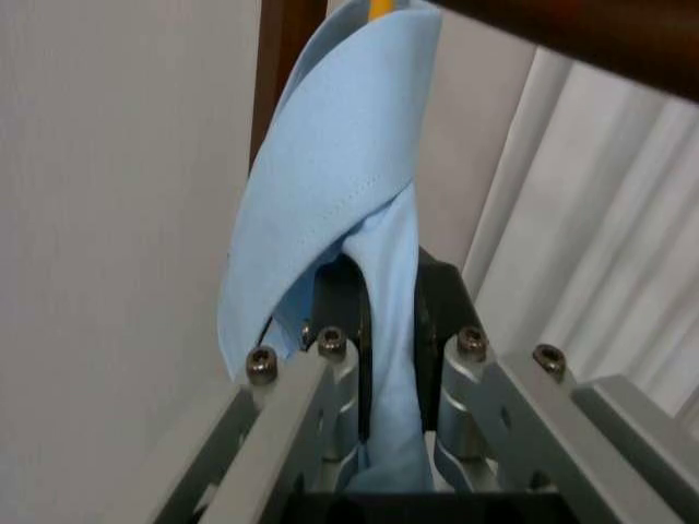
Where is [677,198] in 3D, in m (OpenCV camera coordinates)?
(0.369, -0.049, 0.395)

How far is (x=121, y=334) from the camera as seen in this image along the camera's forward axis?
1.316 ft

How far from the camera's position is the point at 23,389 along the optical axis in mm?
388

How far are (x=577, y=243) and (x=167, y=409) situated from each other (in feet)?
1.91

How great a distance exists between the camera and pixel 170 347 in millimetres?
436

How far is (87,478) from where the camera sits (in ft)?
1.59

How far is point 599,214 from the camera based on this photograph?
0.46 meters

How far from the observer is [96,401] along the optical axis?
1.431 ft

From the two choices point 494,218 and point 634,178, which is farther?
point 494,218

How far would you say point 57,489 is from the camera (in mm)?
469

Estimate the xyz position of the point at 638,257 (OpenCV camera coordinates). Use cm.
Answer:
(35.4, 0.0, 42.9)

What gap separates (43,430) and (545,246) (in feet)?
2.24

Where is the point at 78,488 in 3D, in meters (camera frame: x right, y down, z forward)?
(-0.364, 0.236, 0.482)

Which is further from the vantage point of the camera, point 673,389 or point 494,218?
point 494,218

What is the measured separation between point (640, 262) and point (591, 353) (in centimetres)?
11.1

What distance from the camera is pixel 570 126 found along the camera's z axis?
47.5cm

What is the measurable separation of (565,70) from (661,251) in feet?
0.68

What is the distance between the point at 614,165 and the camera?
1.445 feet

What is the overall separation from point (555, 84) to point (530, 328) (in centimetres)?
26.8

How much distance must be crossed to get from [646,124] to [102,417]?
71.0cm

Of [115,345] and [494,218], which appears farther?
[494,218]
